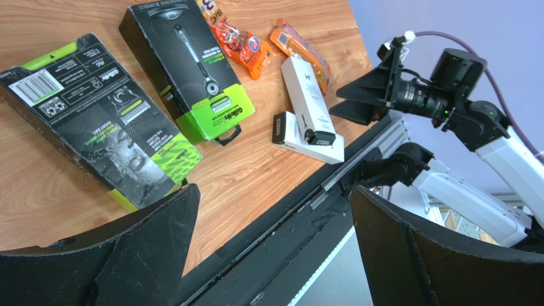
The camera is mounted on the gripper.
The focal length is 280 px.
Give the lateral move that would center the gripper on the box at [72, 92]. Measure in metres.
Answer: 0.201 metres left
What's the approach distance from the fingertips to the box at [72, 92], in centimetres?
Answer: Approx. 13.9 centimetres
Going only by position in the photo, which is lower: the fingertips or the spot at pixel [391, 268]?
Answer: The spot at pixel [391, 268]
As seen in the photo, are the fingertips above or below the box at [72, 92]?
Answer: Below
